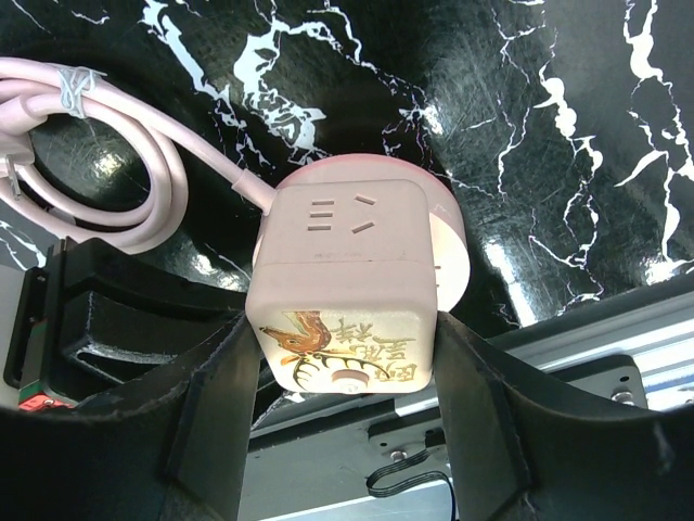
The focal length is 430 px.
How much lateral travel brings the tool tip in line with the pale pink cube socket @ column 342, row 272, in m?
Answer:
0.001 m left
